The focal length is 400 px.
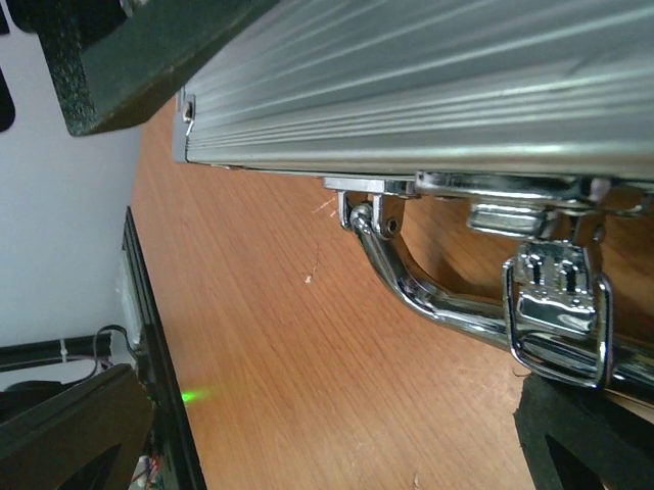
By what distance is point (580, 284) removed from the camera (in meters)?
0.067

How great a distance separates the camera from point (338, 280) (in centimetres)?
16.2

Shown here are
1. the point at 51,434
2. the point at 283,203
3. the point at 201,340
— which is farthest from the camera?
the point at 201,340

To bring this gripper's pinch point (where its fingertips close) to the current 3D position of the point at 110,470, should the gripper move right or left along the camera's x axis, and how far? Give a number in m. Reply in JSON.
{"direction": "left", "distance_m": 0.045}

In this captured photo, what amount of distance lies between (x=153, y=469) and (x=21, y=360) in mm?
441

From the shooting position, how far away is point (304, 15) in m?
0.067

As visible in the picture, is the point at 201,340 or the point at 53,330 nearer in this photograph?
the point at 201,340

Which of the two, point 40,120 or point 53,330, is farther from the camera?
point 53,330

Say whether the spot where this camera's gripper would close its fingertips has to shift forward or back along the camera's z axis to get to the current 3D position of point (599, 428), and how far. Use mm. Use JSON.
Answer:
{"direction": "back", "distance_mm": 30}

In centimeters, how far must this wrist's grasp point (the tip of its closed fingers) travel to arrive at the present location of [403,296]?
2.9

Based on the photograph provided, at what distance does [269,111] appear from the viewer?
0.257ft

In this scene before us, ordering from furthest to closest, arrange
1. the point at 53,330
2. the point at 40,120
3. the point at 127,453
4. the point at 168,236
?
1. the point at 53,330
2. the point at 40,120
3. the point at 168,236
4. the point at 127,453

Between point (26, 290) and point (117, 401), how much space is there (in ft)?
2.174

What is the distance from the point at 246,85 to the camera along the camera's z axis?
0.281ft

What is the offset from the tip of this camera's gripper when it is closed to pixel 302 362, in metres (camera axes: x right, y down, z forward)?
(-0.012, 0.021, 0.089)

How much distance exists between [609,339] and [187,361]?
319 mm

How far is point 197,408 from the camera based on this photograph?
31.0 centimetres

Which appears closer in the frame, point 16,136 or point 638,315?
point 638,315

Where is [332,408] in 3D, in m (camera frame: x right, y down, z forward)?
(0.002, 0.068, 0.166)

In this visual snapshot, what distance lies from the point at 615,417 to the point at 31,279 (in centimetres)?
71.3

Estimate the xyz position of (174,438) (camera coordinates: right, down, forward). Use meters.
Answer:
(-0.135, 0.171, 0.349)

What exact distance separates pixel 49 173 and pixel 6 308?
26.1 centimetres

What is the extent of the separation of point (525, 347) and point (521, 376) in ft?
0.086

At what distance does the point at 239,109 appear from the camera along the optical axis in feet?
0.292

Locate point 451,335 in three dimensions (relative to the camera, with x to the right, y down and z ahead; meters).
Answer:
(0.036, 0.027, 0.118)

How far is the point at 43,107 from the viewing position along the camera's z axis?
1.450ft

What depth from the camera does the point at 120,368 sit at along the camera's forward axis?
8.5 centimetres
